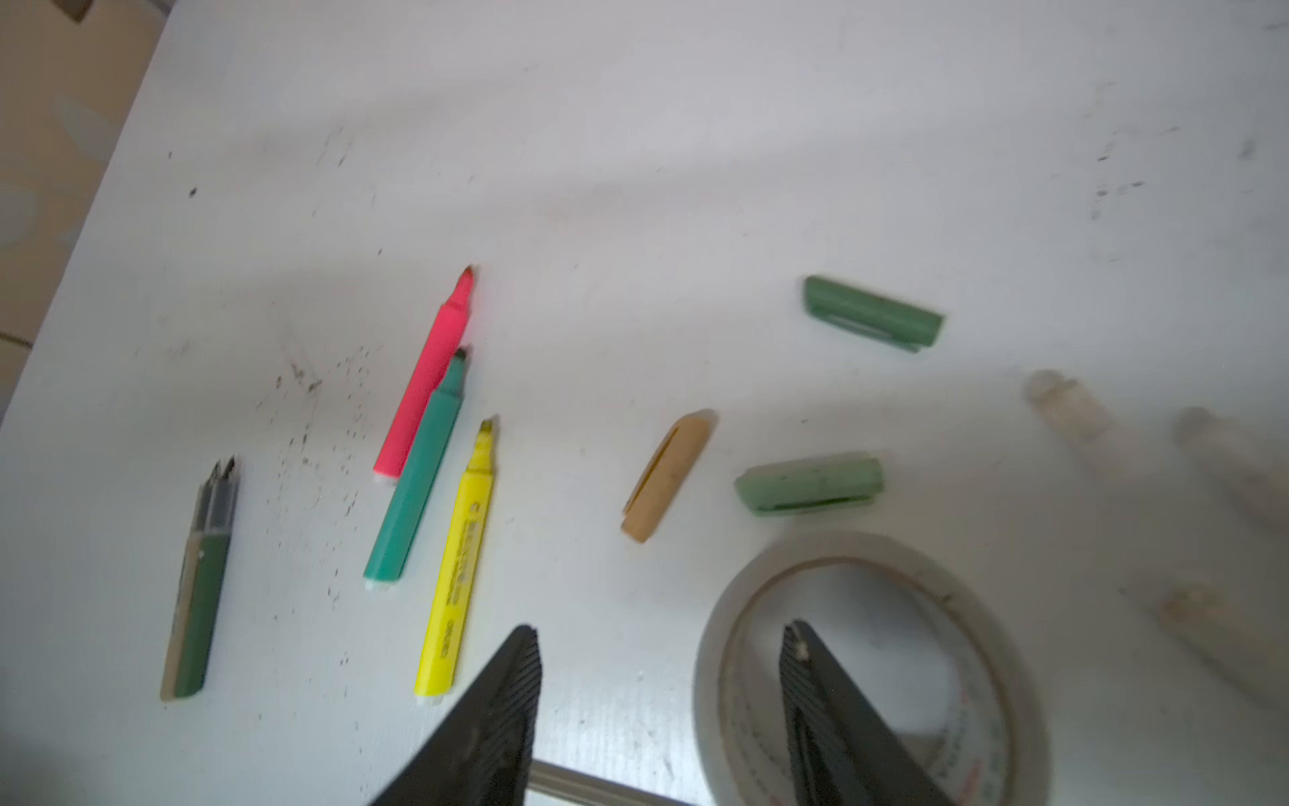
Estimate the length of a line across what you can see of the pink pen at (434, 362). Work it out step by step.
True span ≈ 11.7 cm
Opposite edges: (387, 477), (473, 270)
Span in the image = sqrt((473 - 387)^2 + (477 - 270)^2) = 224 px
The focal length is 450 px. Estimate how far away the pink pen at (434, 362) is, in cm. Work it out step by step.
Depth = focal length * true span / span in the image = 450 * 11.7 / 224 = 23.5 cm
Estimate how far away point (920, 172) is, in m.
0.213
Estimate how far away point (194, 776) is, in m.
0.238
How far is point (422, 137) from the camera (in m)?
0.322
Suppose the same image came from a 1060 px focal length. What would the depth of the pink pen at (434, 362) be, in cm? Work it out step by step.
Depth = focal length * true span / span in the image = 1060 * 11.7 / 224 = 55.4 cm
